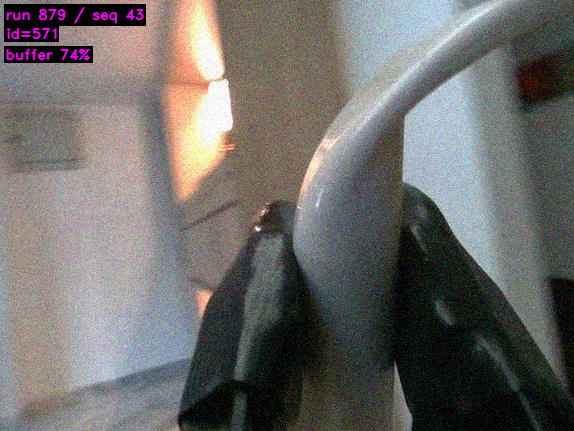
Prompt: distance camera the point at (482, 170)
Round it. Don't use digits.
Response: eighty-three centimetres

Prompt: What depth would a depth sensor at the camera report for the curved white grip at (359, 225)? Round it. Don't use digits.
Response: six centimetres

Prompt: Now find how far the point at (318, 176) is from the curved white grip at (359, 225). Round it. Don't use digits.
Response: one centimetre

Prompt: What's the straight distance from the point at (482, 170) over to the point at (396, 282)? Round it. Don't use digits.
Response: eighty-nine centimetres

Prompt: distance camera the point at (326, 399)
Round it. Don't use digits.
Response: eight centimetres

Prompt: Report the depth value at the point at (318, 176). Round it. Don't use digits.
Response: six centimetres

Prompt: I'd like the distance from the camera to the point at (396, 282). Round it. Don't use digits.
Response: seven centimetres

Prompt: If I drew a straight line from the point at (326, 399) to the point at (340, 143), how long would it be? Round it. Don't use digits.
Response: six centimetres

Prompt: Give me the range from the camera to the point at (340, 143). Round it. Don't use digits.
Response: six centimetres

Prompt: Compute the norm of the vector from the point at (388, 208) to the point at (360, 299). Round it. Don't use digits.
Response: two centimetres

